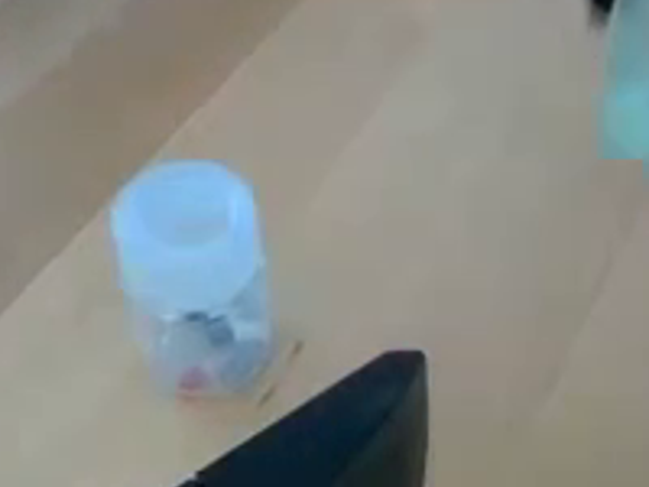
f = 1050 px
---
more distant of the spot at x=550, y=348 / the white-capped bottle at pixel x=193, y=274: spot at x=550, y=348
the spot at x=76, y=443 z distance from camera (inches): 11.2
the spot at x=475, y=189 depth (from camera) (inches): 12.9
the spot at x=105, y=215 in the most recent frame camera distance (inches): 12.8
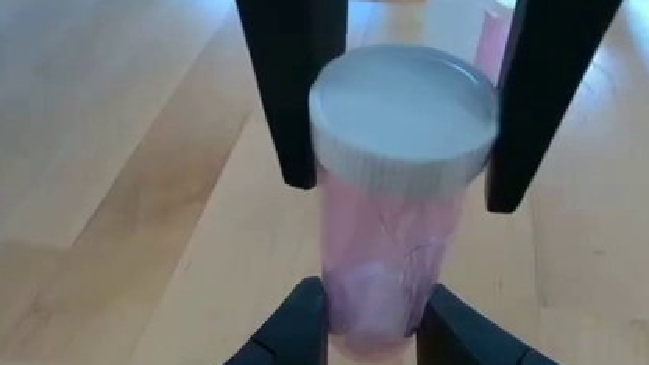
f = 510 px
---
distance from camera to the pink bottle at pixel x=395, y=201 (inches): 2.7
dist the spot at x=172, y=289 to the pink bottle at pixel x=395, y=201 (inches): 5.8
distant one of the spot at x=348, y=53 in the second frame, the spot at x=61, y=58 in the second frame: spot at x=61, y=58 in the second frame
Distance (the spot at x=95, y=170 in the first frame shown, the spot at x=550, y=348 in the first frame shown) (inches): 5.8
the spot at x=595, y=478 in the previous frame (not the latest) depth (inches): 10.7
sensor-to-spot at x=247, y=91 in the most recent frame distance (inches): 11.2
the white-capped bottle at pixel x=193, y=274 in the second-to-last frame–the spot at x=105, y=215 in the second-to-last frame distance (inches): 3.4
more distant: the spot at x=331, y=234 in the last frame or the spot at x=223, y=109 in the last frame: spot at x=223, y=109 in the last frame
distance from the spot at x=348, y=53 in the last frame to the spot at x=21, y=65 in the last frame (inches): 11.7
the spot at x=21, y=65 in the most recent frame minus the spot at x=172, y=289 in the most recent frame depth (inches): 4.5
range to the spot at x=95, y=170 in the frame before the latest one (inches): 13.2
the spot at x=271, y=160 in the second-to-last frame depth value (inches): 13.3
